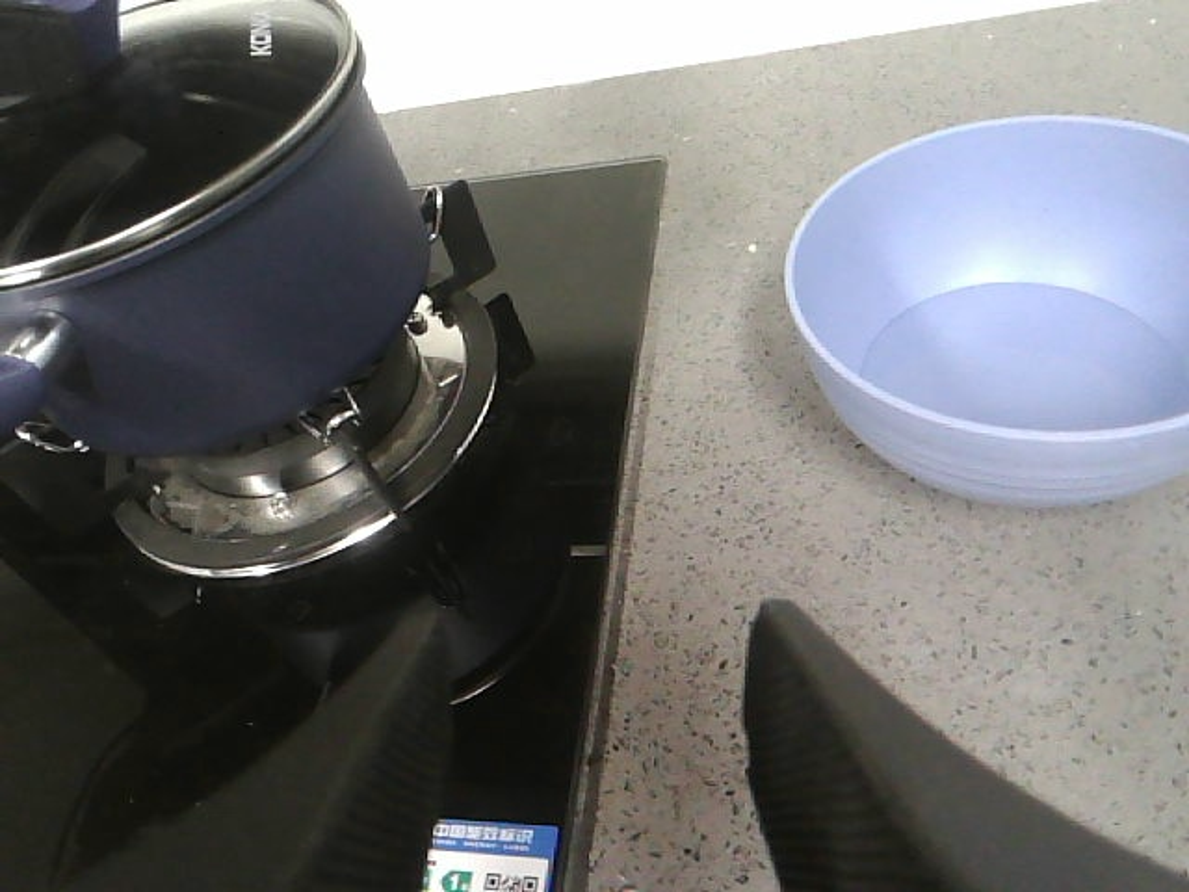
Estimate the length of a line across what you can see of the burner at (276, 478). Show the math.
Physical size ~ 16.1 cm
Opposite edges: (141, 549), (497, 365)
Size in pixels = sqrt((497 - 141)**2 + (549 - 365)**2) = 401 px
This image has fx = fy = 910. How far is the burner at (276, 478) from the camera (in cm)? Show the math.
Depth = focal length * physical size / size in pixels = 910 * 16.1 / 401 = 36.5 cm
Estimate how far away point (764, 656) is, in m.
0.106
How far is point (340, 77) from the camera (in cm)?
29.2
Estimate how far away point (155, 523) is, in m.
0.373
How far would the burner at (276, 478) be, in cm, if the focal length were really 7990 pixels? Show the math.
Depth = focal length * physical size / size in pixels = 7990 * 16.1 / 401 = 320.8 cm
